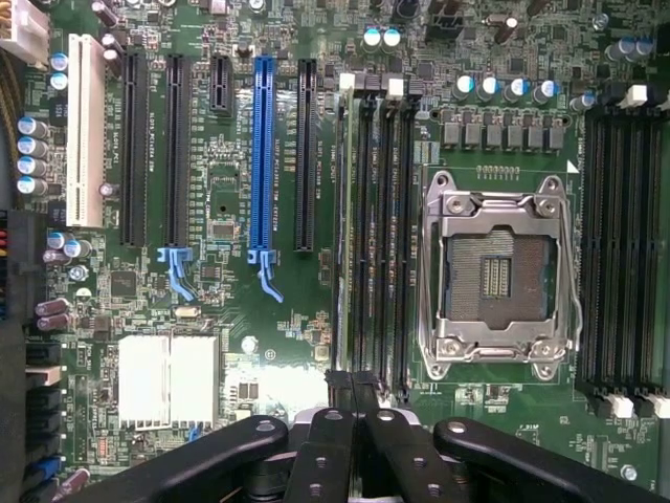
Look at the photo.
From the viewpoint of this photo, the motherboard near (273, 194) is 20 centimeters away.
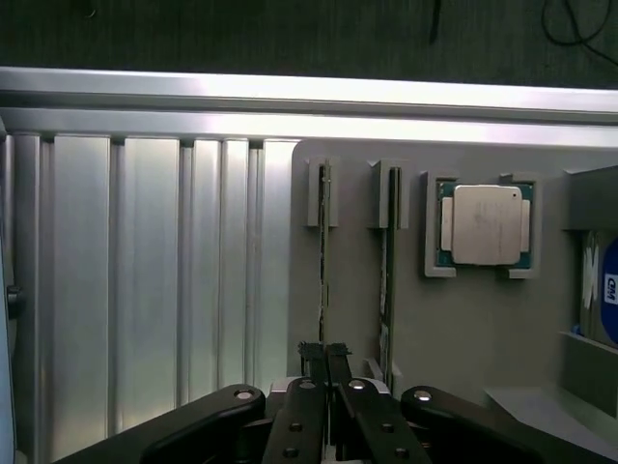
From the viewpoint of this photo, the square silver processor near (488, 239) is 20 centimeters away.
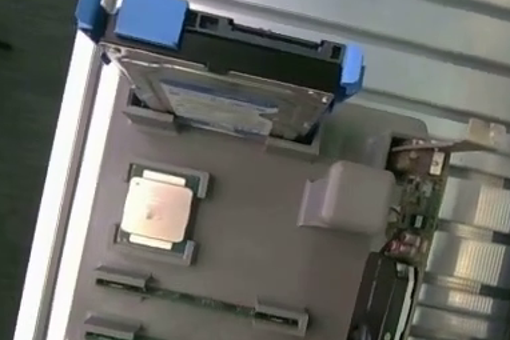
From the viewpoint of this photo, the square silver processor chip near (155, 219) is 35 centimeters away.
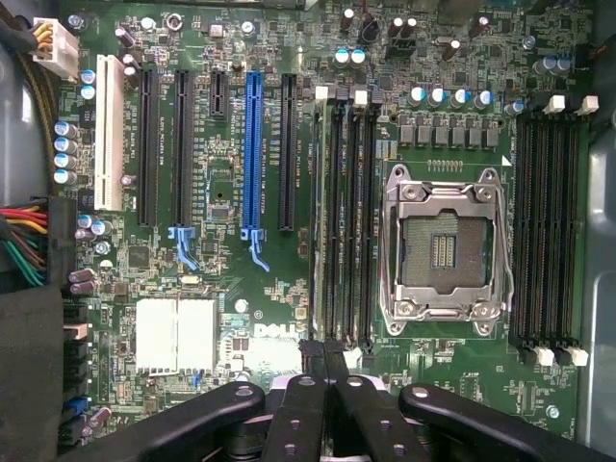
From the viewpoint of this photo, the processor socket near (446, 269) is 23 centimeters away.
